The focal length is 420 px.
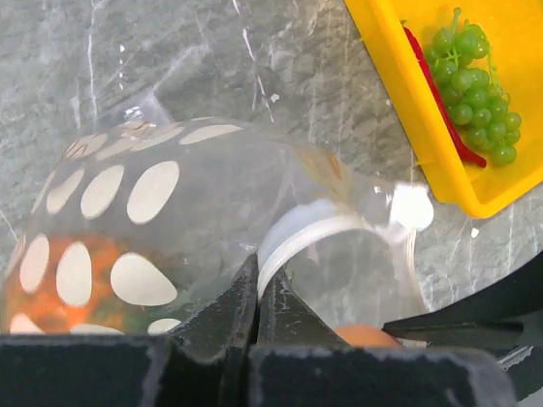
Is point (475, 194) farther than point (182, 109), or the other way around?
point (475, 194)

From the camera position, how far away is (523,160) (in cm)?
40.4

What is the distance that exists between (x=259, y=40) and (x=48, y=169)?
0.199m

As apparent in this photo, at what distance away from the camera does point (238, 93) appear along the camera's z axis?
35.7 cm

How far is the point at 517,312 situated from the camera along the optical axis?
0.493ft

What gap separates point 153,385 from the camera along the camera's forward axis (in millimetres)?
33

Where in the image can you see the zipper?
[313,233]

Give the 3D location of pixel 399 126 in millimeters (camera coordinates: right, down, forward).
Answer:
(123, -73, 398)

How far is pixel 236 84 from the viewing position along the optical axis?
0.357 m

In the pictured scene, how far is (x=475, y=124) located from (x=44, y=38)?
37.1 centimetres

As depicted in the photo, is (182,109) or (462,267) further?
(462,267)

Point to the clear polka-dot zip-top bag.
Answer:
(155, 212)

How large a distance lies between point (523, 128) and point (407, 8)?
17.7 cm

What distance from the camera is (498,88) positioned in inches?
14.99

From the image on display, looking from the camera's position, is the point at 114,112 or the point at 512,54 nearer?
the point at 114,112

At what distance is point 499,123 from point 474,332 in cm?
27.9

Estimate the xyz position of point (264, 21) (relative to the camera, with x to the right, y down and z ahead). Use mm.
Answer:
(-6, -157, 364)

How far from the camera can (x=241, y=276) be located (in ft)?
0.390

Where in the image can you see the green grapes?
[475,87]

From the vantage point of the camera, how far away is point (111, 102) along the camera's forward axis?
12.99 inches

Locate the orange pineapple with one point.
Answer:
[62, 290]
